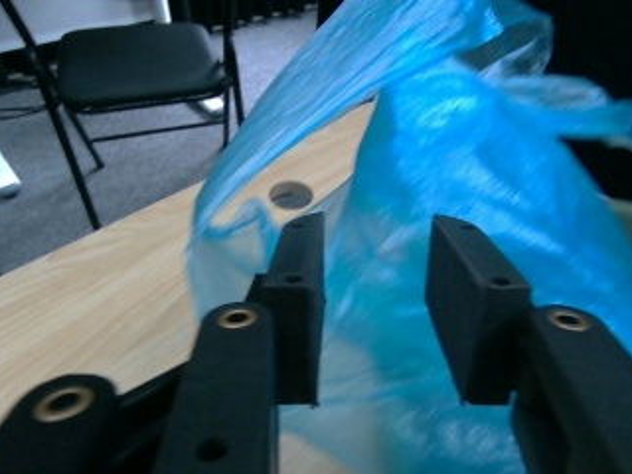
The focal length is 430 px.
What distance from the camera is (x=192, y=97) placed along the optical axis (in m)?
1.038

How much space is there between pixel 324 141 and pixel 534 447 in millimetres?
535

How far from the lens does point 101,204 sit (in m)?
1.350

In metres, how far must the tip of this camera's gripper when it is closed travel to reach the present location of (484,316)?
0.045

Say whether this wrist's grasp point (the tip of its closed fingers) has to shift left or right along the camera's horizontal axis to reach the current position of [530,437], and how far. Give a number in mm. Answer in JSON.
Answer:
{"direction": "right", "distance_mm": 17}

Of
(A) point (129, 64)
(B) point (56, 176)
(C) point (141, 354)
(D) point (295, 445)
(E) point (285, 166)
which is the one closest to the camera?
(D) point (295, 445)

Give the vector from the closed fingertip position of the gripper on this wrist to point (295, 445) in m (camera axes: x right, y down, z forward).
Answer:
(-0.030, 0.139, 0.188)

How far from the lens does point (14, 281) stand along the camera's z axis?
0.394m

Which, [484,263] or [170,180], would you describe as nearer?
[484,263]

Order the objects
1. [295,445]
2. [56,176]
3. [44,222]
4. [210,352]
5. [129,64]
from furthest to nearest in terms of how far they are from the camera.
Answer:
[56,176]
[44,222]
[129,64]
[295,445]
[210,352]

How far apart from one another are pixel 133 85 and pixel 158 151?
57.6 centimetres

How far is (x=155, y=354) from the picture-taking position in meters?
0.351

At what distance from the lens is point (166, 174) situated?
4.796ft

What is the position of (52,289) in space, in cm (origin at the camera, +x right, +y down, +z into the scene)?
(-23.3, 4.6, 39.0)

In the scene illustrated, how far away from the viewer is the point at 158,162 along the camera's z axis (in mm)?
1499

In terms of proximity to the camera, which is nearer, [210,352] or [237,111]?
[210,352]

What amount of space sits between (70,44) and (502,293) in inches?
51.90

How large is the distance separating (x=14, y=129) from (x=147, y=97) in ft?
3.069

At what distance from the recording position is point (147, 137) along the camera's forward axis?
5.271 feet

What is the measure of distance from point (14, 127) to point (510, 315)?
6.431 ft

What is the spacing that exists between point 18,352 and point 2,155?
1.463 metres

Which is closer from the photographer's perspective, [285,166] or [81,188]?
[285,166]

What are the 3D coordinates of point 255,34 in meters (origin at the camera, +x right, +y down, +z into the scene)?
(-0.317, -1.077, 2.295)

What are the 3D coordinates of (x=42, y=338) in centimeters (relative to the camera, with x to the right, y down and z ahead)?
(-22.1, 8.2, 35.6)

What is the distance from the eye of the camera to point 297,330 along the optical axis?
75 millimetres

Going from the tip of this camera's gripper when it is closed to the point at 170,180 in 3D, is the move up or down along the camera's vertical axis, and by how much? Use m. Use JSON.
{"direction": "up", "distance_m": 0.193}

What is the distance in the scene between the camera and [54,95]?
3.209 ft
